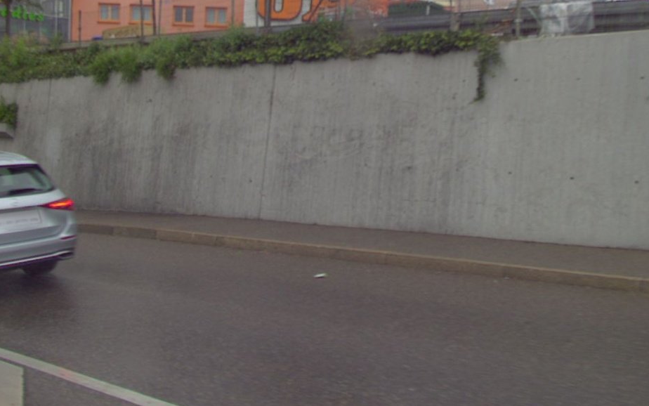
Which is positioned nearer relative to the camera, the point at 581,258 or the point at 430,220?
the point at 581,258

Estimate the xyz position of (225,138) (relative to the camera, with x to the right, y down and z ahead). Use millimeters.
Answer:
(-1757, -1108, 12214)

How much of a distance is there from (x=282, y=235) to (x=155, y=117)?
521cm

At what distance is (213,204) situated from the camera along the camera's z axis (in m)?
12.3

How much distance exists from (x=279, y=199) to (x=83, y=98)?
599cm

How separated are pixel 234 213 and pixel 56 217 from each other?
5937 mm

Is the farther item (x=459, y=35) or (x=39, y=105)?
(x=39, y=105)

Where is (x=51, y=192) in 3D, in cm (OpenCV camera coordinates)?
(-240, -9, 611)

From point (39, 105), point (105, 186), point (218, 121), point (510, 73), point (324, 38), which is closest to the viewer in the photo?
point (105, 186)

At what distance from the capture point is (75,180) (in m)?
6.31

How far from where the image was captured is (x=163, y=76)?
43.5 ft

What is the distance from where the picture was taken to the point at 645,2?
28.9ft

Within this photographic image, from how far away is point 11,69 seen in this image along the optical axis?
17.2m

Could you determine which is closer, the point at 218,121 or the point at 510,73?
the point at 510,73

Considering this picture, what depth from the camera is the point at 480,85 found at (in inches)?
370

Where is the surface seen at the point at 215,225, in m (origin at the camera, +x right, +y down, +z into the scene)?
(-1.70, 0.34, 10.90)

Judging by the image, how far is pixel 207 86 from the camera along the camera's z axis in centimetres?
1253

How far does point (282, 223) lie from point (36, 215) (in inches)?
219

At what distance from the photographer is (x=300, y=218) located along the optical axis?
1105 centimetres

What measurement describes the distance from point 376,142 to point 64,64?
851 centimetres

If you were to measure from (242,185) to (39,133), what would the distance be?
6.57 metres

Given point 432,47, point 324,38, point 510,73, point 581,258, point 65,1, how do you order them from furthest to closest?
point 65,1
point 324,38
point 432,47
point 510,73
point 581,258

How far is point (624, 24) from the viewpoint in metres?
8.34
